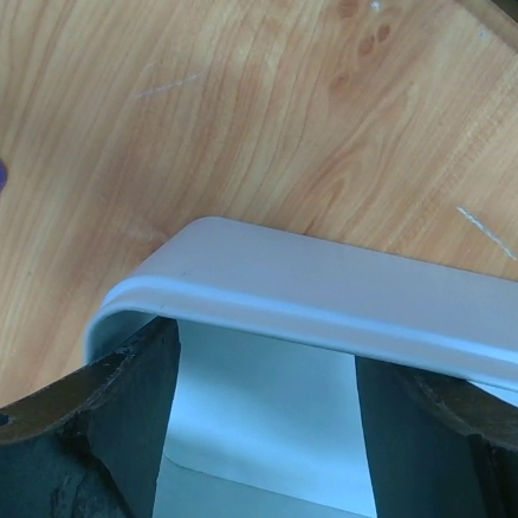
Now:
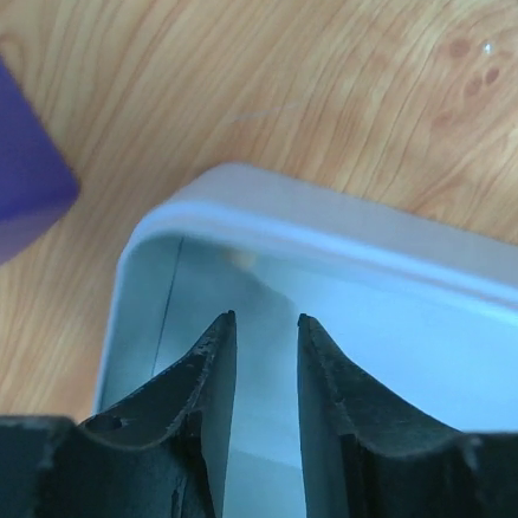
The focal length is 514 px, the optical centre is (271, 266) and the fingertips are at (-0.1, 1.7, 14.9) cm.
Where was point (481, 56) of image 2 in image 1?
[371, 13]
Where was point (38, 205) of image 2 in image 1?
out of view
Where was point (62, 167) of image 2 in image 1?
out of view
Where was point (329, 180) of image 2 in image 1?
[236, 150]
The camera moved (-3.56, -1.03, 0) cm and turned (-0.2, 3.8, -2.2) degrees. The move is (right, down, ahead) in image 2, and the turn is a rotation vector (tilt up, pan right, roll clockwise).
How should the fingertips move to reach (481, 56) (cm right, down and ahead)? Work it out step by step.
Same point in image 1: (371, 13)
Lens distortion: small
With the camera's turn undone = (371, 13) rotated by (0.2, -3.8, 2.2) degrees = (346, 17)
Shift in x = 346 − 481 = -135 px
Pixels from centre = 346 − 271 = 75 px
Depth = (focal length × move right − pixels from centre × move ahead) ÷ shift = (514 × (-3.56) − 75 × 0) ÷ (-135) = (-1829.84 − 0) ÷ (-135) = -1829.84 ÷ (-135) = 13.6 cm
Right of the camera = (x − centre x) × depth ÷ focal length = (481 − 271) × 13.6 ÷ 514 = 5.6 cm
Down from the camera = (y − centre y) × depth ÷ focal length = (56 − 266) × 13.6 ÷ 514 = -5.6 cm
Offset = (right, down, depth) − fingertips = (5.6, -5.6, 13.6) − (-0.1, 1.7, 14.9) = (5.7, -7.3, -1.3) cm
Between the fingers? no
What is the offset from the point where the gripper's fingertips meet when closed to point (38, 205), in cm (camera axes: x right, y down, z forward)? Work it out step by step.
Same point in image 1: out of view, so can't triangulate
Depth ≈ 14.4 cm
Right of the camera = (x − centre x) × depth ÷ focal length = (38 − 271) × 14.4 ÷ 514 = -6.5 cm
Down from the camera = (y − centre y) × depth ÷ focal length = (205 − 266) × 14.4 ÷ 514 = -1.7 cm
Offset = (right, down, depth) − fingertips = (-6.5, -1.7, 14.4) − (-0.1, 1.7, 14.9) = (-6.4, -3.4, -0.5) cm
Between the fingers? no
